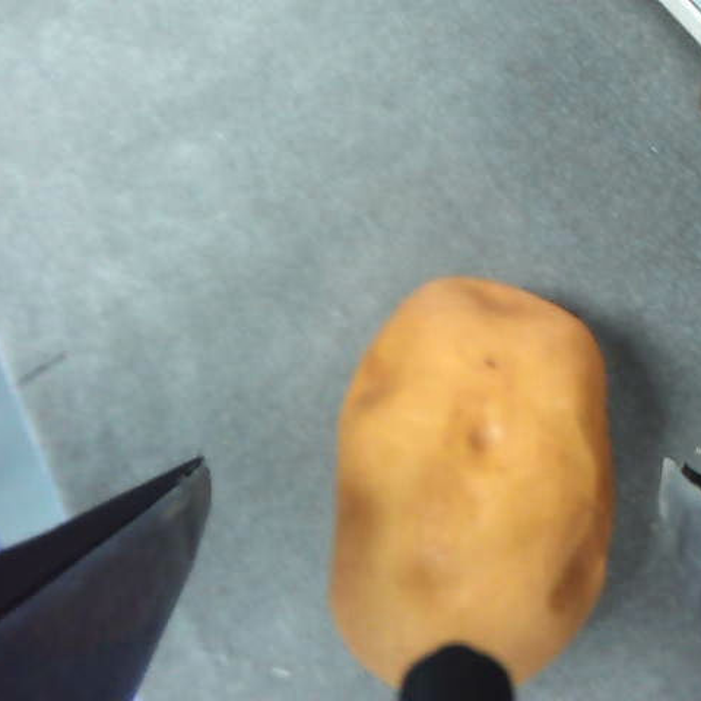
In 3D, how far are the fingertips from the potato at (476, 500)? Use a full sentence.
The potato at (476, 500) sits 0.4 inches from the gripper's fingertips.
